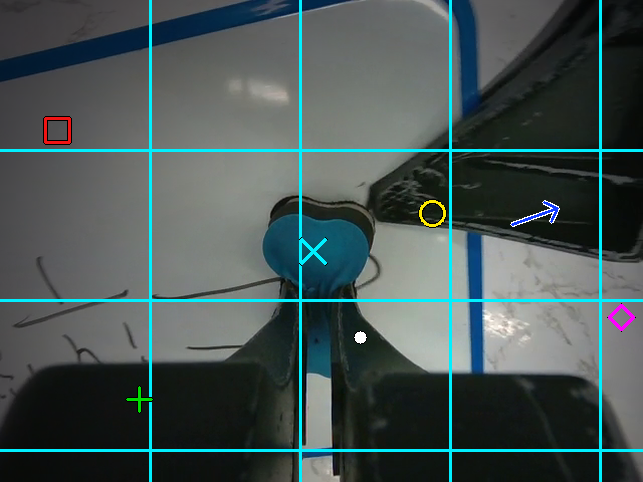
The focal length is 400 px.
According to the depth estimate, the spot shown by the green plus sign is 0.033m from the camera.
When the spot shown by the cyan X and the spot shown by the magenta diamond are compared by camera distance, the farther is the spot shown by the magenta diamond.
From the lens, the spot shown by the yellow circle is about 0.139m away.
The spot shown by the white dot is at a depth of 0.099m.
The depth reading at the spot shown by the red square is 0.143m.
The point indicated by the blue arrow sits 0.126m from the camera.
